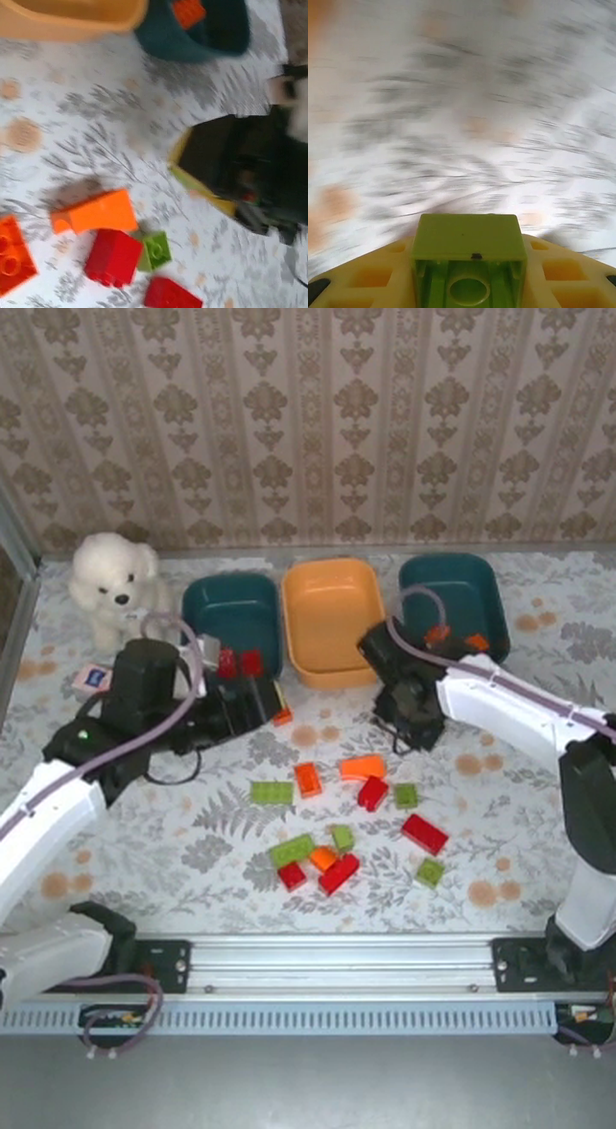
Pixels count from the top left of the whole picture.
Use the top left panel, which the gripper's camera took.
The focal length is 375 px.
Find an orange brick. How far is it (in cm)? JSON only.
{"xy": [96, 213], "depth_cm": 30.4}
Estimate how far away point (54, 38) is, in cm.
31.4
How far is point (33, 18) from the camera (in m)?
0.248
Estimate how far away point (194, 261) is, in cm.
43.1
